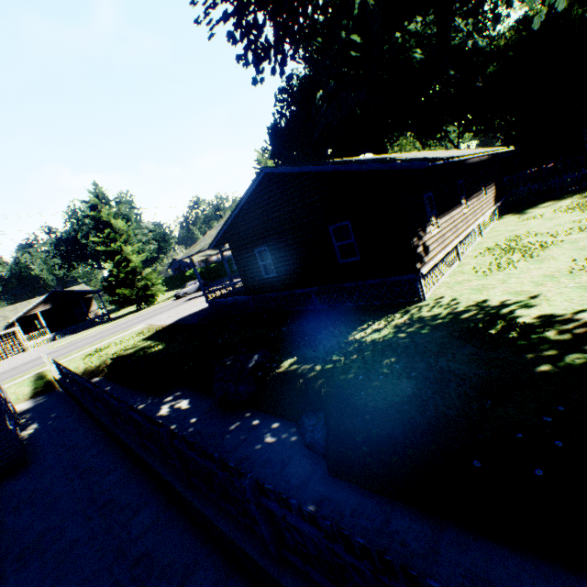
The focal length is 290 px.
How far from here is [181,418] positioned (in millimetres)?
10188

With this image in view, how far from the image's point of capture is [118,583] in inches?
205

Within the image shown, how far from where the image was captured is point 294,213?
12.9 metres

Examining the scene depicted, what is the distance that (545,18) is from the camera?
32.4 meters

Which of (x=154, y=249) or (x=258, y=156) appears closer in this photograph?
(x=258, y=156)

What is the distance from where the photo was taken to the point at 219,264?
52.3 metres

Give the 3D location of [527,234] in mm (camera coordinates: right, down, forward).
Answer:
(11814, -2982, 14797)

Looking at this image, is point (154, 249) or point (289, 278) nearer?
point (289, 278)

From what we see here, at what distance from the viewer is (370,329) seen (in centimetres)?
977

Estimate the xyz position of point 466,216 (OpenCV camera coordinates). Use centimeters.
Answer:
(900, -399, 1528)

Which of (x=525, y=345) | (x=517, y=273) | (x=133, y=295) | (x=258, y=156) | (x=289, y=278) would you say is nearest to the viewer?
(x=525, y=345)

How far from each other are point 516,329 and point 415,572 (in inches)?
260

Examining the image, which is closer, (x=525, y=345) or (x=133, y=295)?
(x=525, y=345)

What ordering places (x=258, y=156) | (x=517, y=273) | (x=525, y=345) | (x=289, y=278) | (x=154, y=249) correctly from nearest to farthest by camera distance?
(x=525, y=345)
(x=517, y=273)
(x=289, y=278)
(x=258, y=156)
(x=154, y=249)

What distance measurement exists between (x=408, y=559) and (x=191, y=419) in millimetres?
7691

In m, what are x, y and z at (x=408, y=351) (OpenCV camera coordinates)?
(2.99, 1.51, 7.63)

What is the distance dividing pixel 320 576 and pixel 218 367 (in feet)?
26.2

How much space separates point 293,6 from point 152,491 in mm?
12751

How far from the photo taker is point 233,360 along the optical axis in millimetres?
10453

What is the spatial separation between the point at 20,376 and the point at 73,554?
2242 cm

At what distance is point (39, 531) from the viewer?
710 cm

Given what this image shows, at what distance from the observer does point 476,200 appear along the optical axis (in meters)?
17.1

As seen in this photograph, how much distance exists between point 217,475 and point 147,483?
15.4 feet
